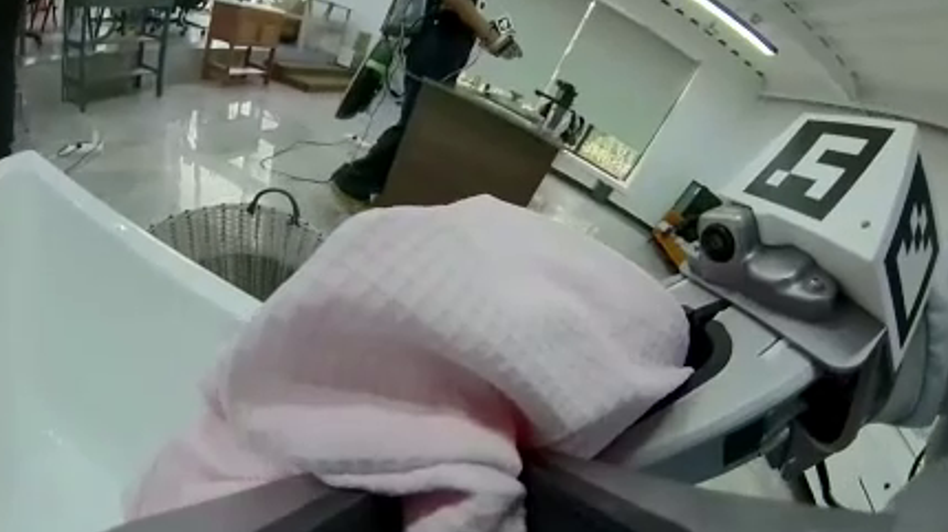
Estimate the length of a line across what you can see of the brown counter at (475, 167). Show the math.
Physical size ≈ 46.4 cm
Opposite edges: (402, 137), (534, 192)
Size in pixels = √((534 - 402)² + (192 - 137)²) = 143 px
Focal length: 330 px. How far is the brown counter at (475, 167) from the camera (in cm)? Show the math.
Distance from the camera = focal length · physical size / size in pixels = 330 · 46.4 / 143 = 107.1 cm
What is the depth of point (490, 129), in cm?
94.8
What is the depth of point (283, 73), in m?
2.954
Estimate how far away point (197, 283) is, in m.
0.294
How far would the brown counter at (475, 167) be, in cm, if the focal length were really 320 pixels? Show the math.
Distance from the camera = focal length · physical size / size in pixels = 320 · 46.4 / 143 = 103.8 cm
